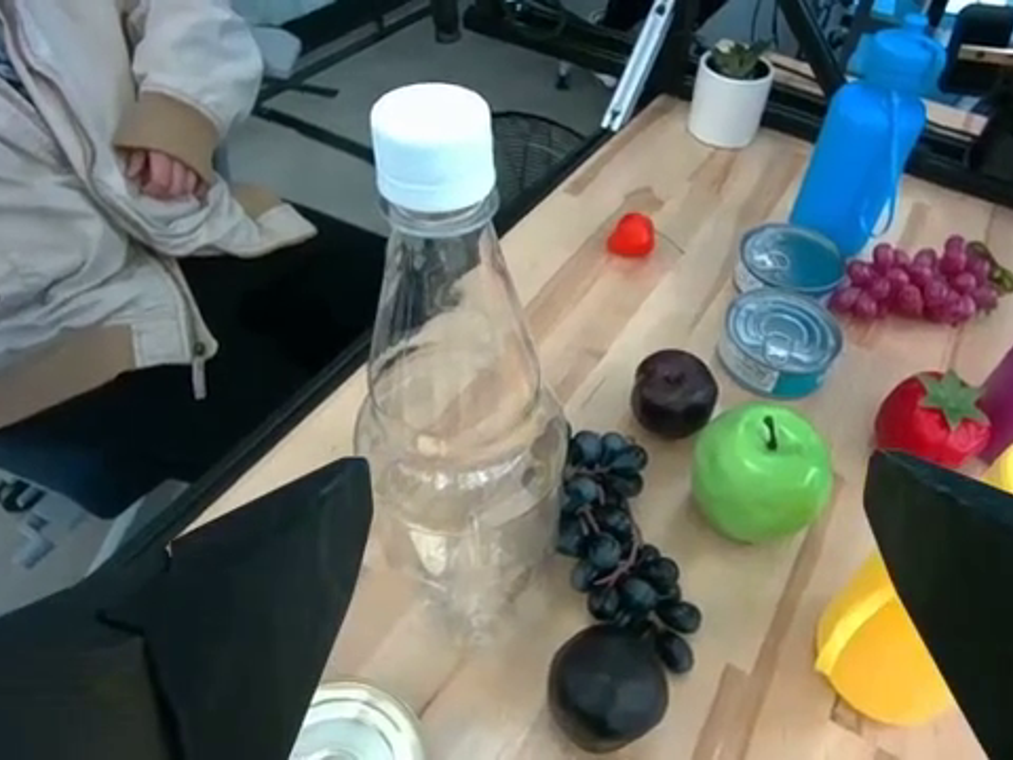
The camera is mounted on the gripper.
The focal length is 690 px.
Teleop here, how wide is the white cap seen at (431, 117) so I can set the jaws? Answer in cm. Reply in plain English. Maybe 2.9 cm.
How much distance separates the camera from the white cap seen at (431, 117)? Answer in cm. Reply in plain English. Approximately 16.9 cm.
